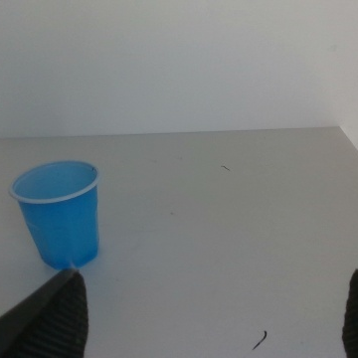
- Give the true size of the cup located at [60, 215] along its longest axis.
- about 9.2 cm
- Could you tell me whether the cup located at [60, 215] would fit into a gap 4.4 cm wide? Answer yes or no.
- no
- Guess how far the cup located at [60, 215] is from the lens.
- about 35.0 cm
